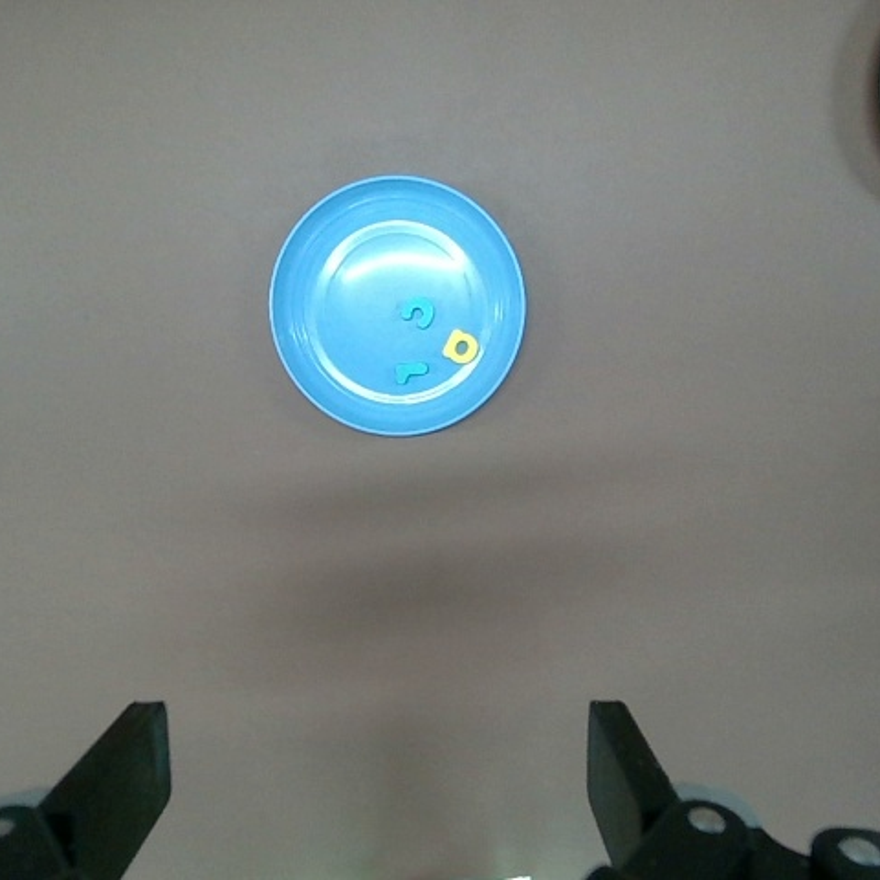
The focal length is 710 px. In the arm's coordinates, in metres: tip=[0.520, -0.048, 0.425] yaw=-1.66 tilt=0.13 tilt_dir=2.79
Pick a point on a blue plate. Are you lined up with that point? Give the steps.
Blue plate: pixel (349, 312)
Spot straight below the gripper: (430, 413)
Error right in the picture ~ -0.063 m
Error up in the picture ~ 0.081 m
Picture right, in the arm's axes = (cos(yaw), sin(yaw)) = (cos(-1.66), sin(-1.66)) = (-0.089, -0.996)
Picture up, in the arm's axes = (-sin(yaw), cos(yaw)) = (0.996, -0.089)
Move = error right * picture right + error up * picture up = -0.063 * (-0.089, -0.996) + 0.081 * (0.996, -0.089) = (0.086, 0.056) m
Target = tip + move = (0.520, -0.048) + (0.086, 0.056) = (0.606, 0.008) m
Distance to move = sqrt(0.086**2 + 0.056**2) = 0.103 m
Lined up (within 0.02 m)? 0.103 >= 0.02, so no
